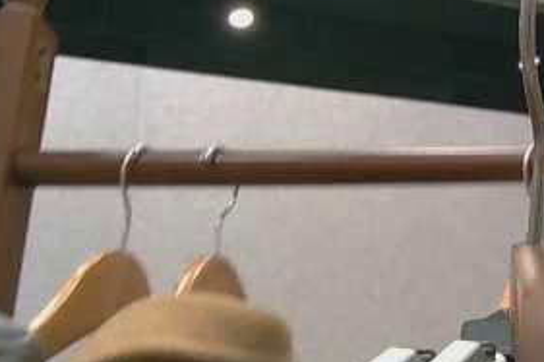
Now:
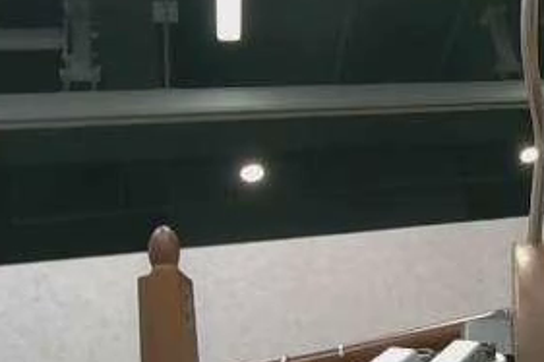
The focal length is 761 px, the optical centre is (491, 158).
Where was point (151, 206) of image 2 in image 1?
[134, 30]
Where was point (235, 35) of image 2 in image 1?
out of view
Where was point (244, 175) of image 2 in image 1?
[233, 18]
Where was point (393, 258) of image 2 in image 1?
[361, 125]
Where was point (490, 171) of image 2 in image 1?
[485, 70]
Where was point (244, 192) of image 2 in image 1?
[231, 36]
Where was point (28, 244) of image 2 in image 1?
out of view
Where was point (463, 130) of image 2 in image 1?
[466, 22]
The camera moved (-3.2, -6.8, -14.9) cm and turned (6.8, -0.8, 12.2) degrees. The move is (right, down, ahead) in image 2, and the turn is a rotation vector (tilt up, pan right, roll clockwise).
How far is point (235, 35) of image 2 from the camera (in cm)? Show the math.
Same point in image 1: out of view, so can't triangulate
Estimated depth ≈ 367.2 cm
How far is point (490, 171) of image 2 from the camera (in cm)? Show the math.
Same point in image 1: (485, 70)
Lens distortion: small
Without the rotation = (485, 70) rotated by (-6.8, 0.8, -12.2) degrees = (487, 162)
Shift in y = 162 − 171 = -9 px, too small to triangulate
Estimated depth ≈ 621.1 cm
